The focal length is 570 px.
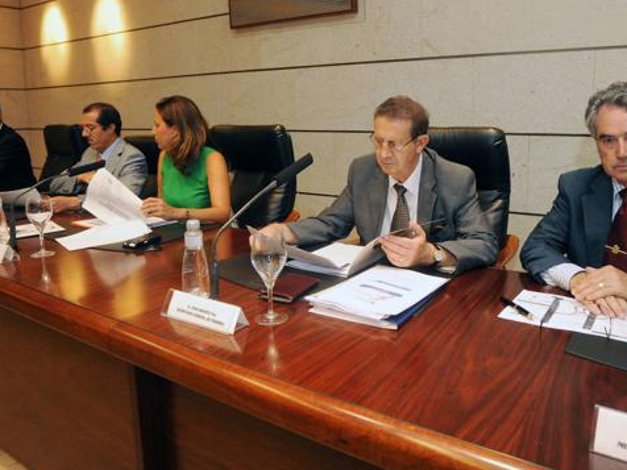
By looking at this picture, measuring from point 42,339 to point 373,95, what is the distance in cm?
238

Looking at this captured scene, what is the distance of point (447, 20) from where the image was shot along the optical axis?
300cm

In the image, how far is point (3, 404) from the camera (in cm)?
172

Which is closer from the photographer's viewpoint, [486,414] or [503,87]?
[486,414]

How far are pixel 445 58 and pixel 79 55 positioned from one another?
358cm

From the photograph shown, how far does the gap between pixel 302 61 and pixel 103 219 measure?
6.32ft

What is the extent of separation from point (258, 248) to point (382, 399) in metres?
0.43

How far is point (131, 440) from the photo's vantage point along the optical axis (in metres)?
1.27

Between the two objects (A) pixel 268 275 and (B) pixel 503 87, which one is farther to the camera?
(B) pixel 503 87

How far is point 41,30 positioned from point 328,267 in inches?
206

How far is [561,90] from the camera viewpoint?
2.74 m

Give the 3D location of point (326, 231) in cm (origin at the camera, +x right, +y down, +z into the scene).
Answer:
(4, -1, 198)

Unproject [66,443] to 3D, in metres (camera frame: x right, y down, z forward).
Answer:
(-0.65, 0.54, 1.49)

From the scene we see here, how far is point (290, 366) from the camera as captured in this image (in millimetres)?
965

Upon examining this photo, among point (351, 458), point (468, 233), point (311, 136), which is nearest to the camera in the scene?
point (351, 458)

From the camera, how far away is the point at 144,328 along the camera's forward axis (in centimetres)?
114

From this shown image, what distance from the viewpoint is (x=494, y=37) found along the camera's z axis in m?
2.88

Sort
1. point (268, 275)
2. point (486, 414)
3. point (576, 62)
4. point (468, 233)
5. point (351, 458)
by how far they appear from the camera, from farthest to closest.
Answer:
point (576, 62) > point (468, 233) > point (268, 275) > point (351, 458) > point (486, 414)

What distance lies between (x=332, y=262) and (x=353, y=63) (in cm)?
221

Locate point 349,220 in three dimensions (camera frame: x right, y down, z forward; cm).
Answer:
(13, -5, 209)

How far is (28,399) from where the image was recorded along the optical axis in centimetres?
161

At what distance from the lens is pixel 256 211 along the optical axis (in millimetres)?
2706

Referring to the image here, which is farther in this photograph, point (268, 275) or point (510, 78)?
point (510, 78)
